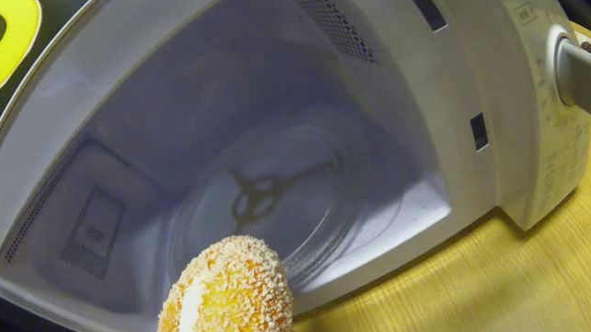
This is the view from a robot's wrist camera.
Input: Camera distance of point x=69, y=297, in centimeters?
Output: Approximately 14.1 cm.
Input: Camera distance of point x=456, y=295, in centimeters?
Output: Approximately 15.7 cm.
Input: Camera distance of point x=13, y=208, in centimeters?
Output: Approximately 10.0 cm.
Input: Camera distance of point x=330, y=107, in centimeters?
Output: Approximately 31.8 cm.
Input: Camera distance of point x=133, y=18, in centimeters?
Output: Approximately 8.4 cm.
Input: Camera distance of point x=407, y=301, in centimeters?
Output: Approximately 17.2 cm.
